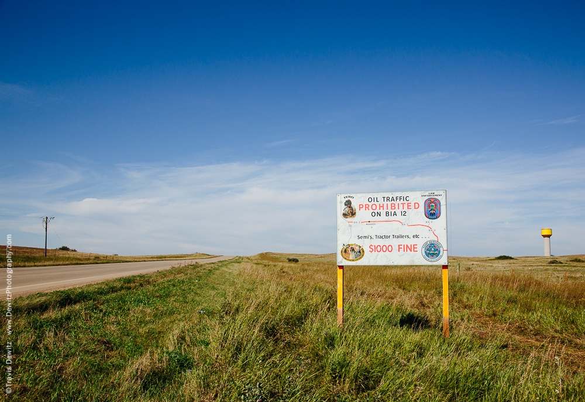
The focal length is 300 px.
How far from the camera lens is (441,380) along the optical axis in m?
3.22

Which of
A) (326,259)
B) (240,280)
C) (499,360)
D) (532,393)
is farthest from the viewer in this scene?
(326,259)

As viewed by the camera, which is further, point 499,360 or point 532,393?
point 499,360

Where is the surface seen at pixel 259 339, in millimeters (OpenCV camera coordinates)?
(-428, 1793, 3949)

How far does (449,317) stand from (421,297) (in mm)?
2537

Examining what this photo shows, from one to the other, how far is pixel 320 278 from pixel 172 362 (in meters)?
10.8

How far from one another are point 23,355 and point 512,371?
5.85m

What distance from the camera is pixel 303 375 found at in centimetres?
324

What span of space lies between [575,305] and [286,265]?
74.3 ft

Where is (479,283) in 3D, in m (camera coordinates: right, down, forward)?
(6.98, 3.07, 11.38)

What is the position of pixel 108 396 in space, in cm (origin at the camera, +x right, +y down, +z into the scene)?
(-186, 197, 308)

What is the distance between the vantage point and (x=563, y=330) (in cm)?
618

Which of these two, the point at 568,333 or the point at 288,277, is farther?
the point at 288,277

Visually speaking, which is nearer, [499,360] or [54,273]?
[499,360]

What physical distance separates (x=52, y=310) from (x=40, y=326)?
5.46ft

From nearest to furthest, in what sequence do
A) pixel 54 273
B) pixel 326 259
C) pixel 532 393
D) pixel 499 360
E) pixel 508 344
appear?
pixel 532 393, pixel 499 360, pixel 508 344, pixel 54 273, pixel 326 259

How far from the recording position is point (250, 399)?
2881 mm

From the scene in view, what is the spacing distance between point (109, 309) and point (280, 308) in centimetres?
440

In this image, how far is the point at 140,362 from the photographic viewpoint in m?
3.72

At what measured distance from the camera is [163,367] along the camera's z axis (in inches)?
146

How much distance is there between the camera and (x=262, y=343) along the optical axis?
4039 mm

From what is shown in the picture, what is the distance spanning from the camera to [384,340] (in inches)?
158

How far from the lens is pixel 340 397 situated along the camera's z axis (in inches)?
120
